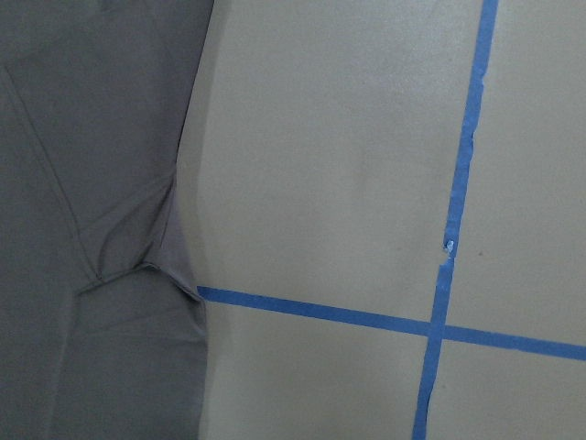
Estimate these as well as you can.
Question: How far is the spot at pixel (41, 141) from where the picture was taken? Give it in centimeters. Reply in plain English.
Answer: I'd say 31 centimetres.

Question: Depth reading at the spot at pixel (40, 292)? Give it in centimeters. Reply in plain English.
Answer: Maybe 31 centimetres.

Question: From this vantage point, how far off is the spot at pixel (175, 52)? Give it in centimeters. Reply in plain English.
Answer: Maybe 30 centimetres.

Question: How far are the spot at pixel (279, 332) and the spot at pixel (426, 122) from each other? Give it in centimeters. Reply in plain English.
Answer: About 18 centimetres apart.

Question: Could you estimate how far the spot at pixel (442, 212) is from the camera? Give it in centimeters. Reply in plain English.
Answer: About 29 centimetres.

